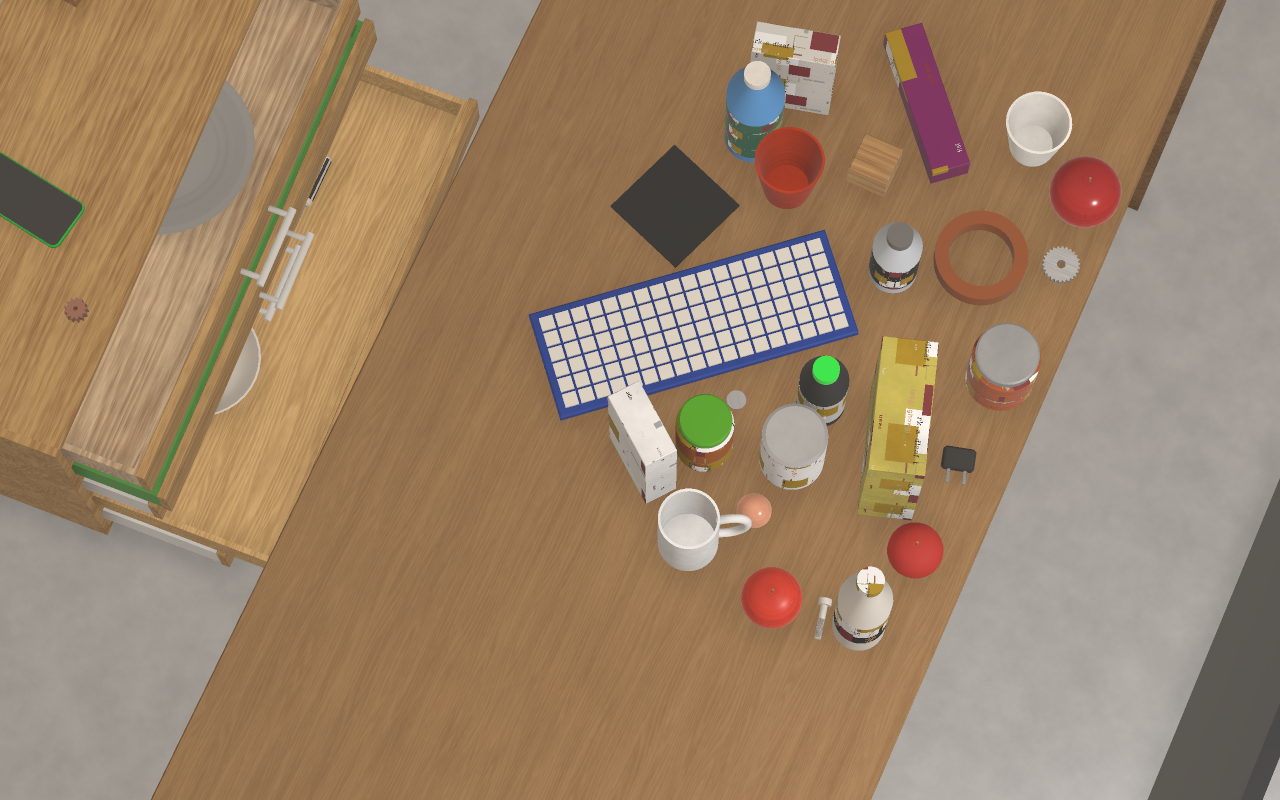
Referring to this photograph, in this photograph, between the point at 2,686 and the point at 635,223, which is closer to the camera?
the point at 635,223

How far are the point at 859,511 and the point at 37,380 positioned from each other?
1173 mm

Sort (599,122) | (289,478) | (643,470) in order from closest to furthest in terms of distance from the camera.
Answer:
(643,470), (599,122), (289,478)

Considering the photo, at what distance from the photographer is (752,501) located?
3.888 m

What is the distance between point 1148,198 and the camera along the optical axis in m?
4.974

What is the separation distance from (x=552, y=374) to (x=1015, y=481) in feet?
3.657

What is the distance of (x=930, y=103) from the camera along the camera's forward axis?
4.016m

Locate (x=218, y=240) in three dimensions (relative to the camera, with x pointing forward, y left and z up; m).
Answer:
(4.590, 0.561, 0.212)

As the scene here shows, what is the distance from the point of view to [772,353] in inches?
155.90

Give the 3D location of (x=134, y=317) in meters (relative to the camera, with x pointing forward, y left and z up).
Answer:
(4.562, 0.669, 0.109)

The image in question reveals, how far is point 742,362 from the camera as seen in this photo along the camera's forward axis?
155.79 inches

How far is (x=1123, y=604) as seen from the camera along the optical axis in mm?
4815

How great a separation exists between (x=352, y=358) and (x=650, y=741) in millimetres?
1131

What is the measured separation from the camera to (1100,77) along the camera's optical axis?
406.3 cm

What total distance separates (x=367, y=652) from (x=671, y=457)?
1.375ft

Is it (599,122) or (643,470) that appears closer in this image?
(643,470)

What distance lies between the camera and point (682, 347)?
3.959 metres

